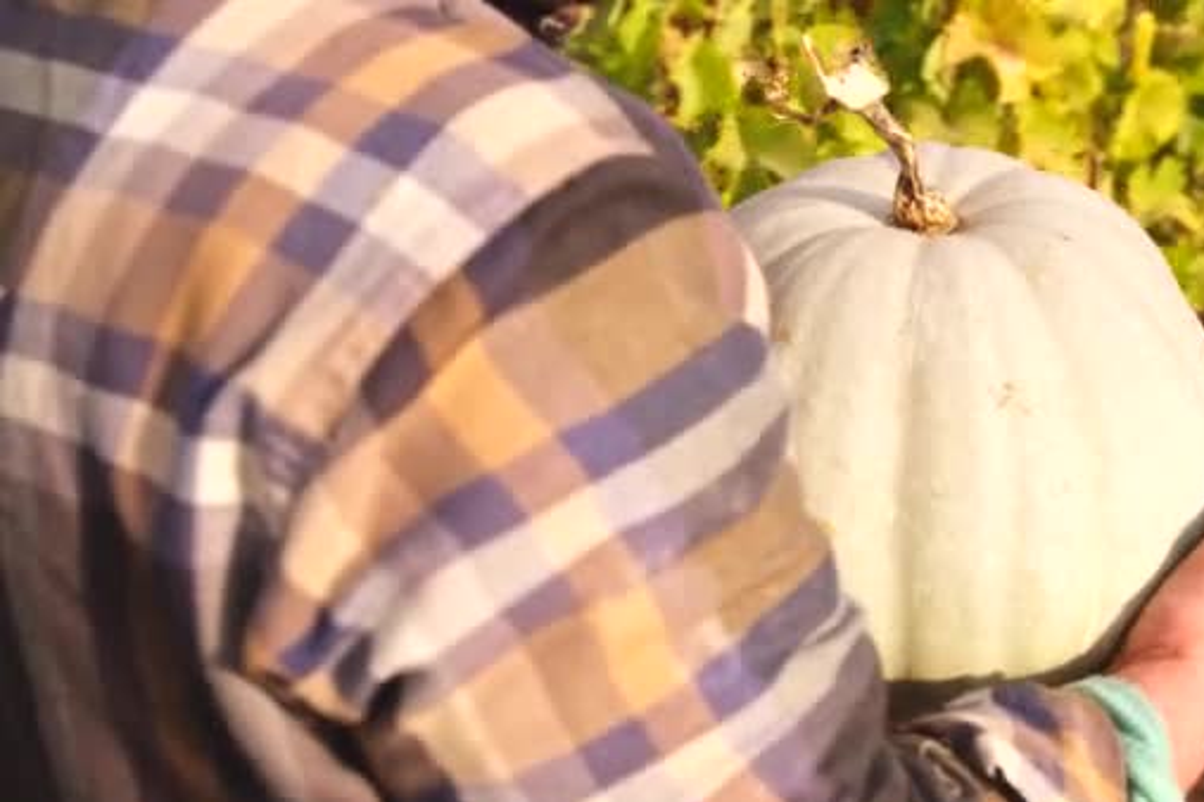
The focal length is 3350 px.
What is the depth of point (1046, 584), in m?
1.831
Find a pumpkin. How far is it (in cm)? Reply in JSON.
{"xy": [986, 404], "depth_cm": 181.9}
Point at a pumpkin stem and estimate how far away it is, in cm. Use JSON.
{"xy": [894, 134], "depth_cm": 184.9}
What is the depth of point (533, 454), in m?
1.406
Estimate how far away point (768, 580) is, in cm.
145.8
